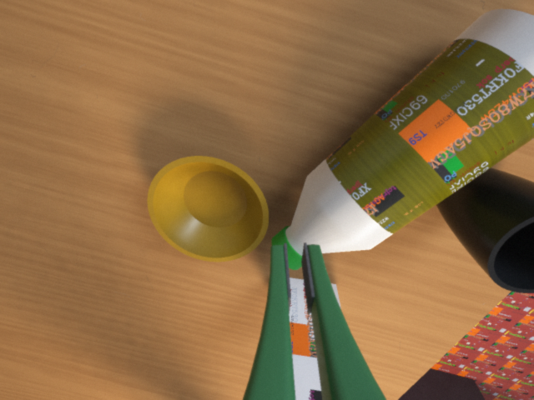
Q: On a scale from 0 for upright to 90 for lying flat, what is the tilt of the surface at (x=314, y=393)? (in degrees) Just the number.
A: 0
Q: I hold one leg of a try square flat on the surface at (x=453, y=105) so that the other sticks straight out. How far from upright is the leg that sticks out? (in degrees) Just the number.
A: 37
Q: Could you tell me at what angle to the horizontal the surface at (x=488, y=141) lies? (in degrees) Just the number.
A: 5
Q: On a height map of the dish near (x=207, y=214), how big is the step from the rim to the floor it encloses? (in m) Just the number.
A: 0.022
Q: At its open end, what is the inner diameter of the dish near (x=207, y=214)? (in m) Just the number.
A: 0.082
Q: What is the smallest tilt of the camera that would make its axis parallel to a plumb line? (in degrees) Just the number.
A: 28
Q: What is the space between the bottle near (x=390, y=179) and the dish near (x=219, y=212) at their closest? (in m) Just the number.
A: 0.006
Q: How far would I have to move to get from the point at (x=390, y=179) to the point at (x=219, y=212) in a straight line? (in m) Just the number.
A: 0.135
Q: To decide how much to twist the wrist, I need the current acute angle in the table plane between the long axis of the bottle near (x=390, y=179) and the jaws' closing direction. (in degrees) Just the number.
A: 47
